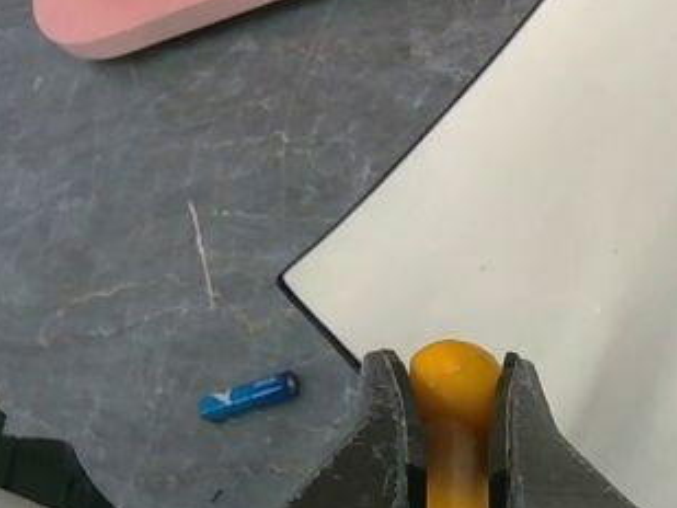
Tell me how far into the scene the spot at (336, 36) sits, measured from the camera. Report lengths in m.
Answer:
0.430 m.
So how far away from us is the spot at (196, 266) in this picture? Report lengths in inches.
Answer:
16.0 in.
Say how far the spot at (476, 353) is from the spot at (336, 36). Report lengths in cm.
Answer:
31.9 cm.
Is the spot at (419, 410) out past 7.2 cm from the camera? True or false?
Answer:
True.
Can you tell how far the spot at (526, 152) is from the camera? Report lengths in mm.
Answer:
315 mm.
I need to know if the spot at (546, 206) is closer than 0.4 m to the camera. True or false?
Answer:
True.
